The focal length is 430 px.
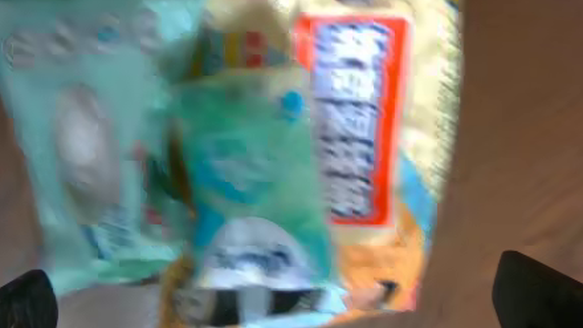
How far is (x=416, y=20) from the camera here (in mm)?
164

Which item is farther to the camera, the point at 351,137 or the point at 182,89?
the point at 351,137

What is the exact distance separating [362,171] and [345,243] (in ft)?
0.103

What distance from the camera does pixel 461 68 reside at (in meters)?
0.244

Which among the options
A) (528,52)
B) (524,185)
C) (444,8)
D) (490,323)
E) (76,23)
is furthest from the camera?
(490,323)

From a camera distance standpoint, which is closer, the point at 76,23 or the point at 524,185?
the point at 76,23

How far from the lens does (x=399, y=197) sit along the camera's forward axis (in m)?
0.182

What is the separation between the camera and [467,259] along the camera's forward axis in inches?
11.25

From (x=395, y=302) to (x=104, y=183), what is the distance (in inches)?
5.41

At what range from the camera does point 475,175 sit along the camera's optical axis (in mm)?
269

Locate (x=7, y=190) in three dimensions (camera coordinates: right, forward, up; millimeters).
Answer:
(-116, 168, -11)

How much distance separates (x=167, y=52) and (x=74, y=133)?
37 millimetres

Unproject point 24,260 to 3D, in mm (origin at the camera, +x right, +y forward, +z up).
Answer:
(-114, 178, -41)

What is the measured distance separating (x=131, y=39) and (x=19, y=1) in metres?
0.032

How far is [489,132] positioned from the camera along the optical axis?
0.265 metres

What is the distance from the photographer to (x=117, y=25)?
0.120 metres

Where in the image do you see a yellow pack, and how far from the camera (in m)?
(375,105), 0.171 m

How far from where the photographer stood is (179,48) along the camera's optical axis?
132 millimetres
